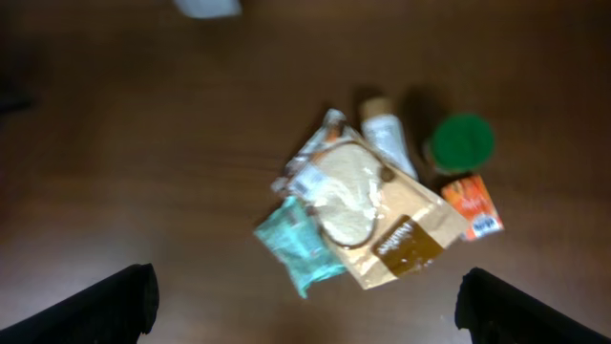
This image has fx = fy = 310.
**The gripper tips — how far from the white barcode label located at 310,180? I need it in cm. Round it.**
The white barcode label located at 310,180 is 36 cm away.

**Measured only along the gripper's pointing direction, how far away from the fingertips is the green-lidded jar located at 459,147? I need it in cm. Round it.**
Around 27 cm to go.

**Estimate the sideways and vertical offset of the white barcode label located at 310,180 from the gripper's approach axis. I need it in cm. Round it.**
The in-plane displacement from the gripper axis to the white barcode label located at 310,180 amounts to 1 cm to the right and 13 cm down.

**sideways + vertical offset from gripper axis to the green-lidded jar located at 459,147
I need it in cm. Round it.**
The sideways and vertical offset from the gripper's axis to the green-lidded jar located at 459,147 is 18 cm to the right and 5 cm down.

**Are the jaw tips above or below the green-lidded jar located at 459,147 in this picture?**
The jaw tips appear below the green-lidded jar located at 459,147 in the picture.

